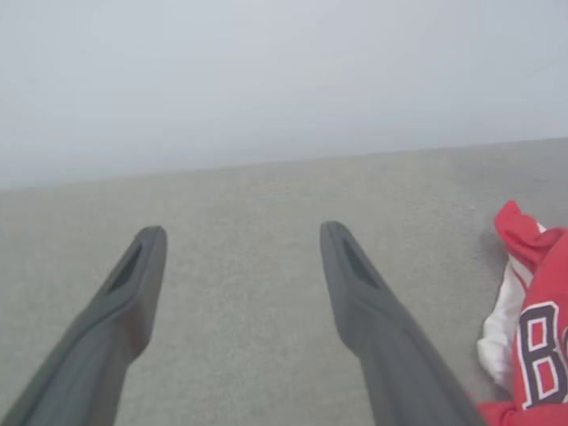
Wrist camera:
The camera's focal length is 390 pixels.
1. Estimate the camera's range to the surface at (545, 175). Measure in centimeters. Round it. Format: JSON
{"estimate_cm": 47}
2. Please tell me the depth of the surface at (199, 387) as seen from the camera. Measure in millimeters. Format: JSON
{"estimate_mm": 246}
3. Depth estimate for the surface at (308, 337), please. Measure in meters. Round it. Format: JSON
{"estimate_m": 0.28}
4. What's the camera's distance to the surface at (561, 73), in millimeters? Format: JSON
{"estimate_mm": 705}
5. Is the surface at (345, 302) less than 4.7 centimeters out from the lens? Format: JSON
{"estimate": false}
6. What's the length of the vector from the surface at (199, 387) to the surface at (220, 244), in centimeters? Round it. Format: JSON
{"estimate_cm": 13}
